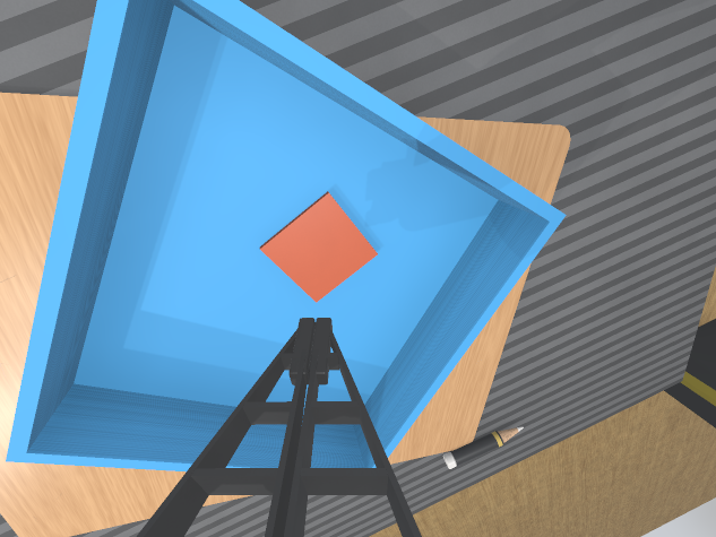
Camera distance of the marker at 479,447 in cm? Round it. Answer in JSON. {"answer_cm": 31}
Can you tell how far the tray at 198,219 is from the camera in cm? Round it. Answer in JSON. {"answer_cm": 16}
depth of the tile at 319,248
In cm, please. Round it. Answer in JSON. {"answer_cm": 18}
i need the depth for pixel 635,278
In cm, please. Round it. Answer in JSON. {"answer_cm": 27}
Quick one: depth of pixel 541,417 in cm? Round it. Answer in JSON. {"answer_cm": 34}
